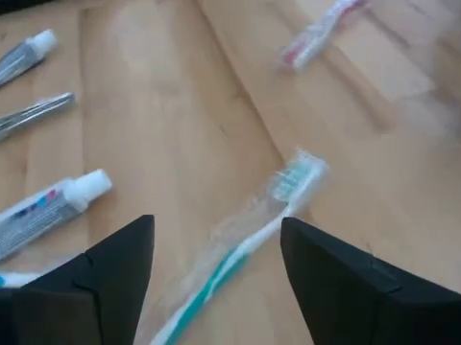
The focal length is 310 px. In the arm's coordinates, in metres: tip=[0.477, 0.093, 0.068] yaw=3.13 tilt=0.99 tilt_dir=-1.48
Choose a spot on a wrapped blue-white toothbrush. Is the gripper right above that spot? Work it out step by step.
Wrapped blue-white toothbrush: at (250, 240)
Going straight down, the gripper lands at: (235, 289)
Gap right in the picture ≈ 0.011 m
Gap up in the picture ≈ 0.027 m
Picture right, in the arm's axes = (cos(yaw), sin(yaw)) = (cos(3.13), sin(3.13)) = (-1.000, 0.012)
Picture up, in the arm's axes = (-sin(yaw), cos(yaw)) = (-0.012, -1.000)
Move = gap right × picture right + gap up × picture up = 0.011 × (-1.000, 0.012) + 0.027 × (-0.012, -1.000) = (-0.011, -0.027) m
Goal = tip + move = (0.477, 0.093) + (-0.011, -0.027) = (0.466, 0.066) m
Distance to move = √((-0.011)² + (-0.027)²) = 0.029 m
Lined up (within 0.02 m)? 0.029 ≥ 0.02, so no
